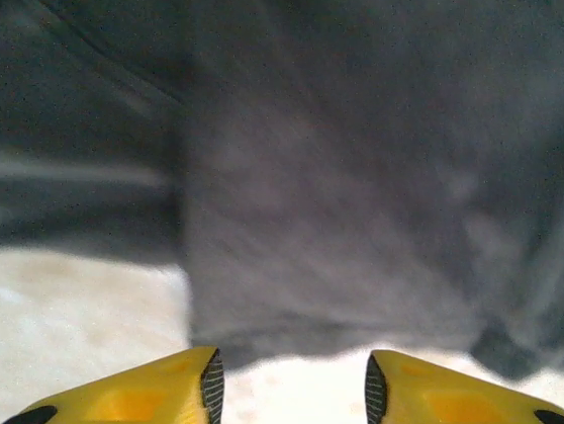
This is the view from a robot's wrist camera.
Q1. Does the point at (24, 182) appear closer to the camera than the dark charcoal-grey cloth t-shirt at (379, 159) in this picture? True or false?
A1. True

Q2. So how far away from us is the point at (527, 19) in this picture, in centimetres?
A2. About 14.7 cm

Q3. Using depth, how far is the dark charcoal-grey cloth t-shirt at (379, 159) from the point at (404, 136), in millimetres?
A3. About 13 mm

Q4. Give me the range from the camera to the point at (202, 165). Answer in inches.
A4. About 5.7 in

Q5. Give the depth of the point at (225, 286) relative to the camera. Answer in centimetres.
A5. About 17.0 cm

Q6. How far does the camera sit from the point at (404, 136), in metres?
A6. About 0.157 m

